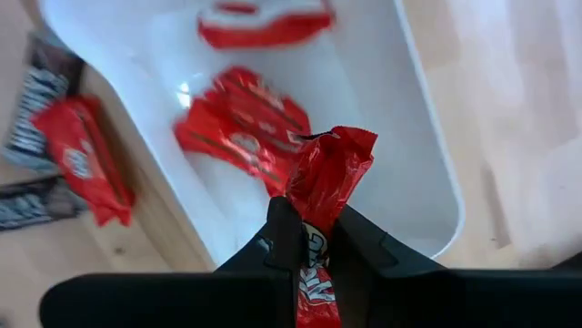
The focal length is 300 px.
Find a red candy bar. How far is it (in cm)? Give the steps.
Position in the image: (65, 122)
Opposite edges: (59, 101), (129, 223)
Span in pixels = sqrt((129 - 59)**2 + (223 - 101)**2) = 141 px
Actual span ~ 8.4 cm
Depth = focal length * actual span / span in pixels = 300 * 8.4 / 141 = 17.9 cm
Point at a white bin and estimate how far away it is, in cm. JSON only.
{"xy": [350, 74], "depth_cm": 20.7}
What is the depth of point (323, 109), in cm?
21.1
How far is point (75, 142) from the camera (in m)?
0.174
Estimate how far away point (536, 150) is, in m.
0.253
